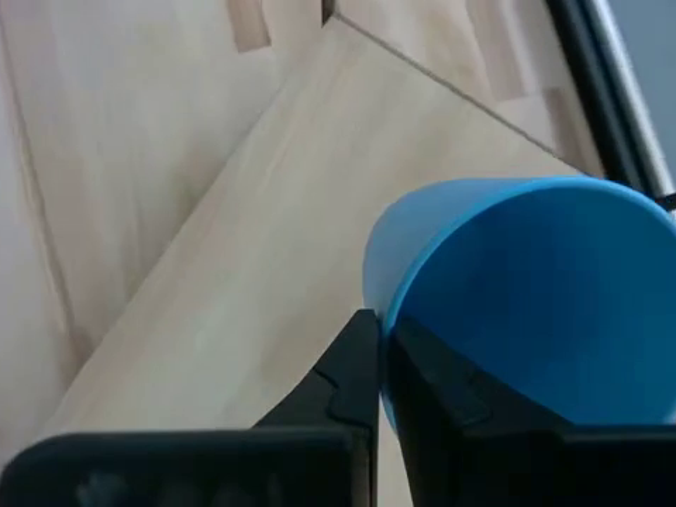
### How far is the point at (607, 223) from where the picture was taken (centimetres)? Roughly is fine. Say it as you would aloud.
Twelve centimetres.

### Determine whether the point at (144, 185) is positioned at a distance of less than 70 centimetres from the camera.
Yes.

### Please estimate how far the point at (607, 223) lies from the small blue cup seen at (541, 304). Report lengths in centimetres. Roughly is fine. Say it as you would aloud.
Three centimetres.

